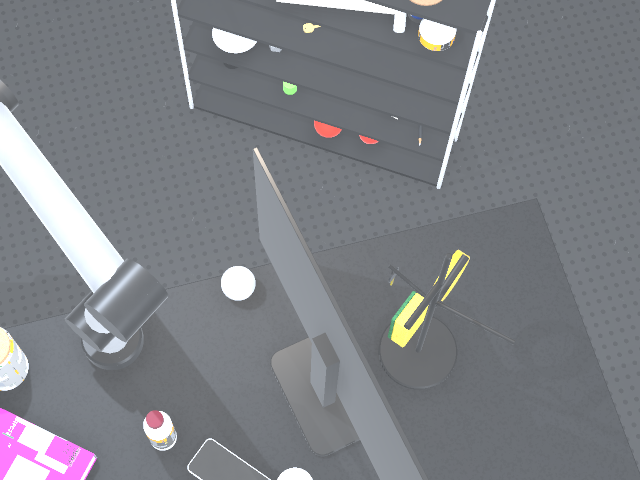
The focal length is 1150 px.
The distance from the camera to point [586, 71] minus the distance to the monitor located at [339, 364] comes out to 1.4 metres.
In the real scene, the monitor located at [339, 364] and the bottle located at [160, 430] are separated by 0.4 metres, point to point.
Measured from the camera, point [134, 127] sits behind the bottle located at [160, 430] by 1.3 metres.
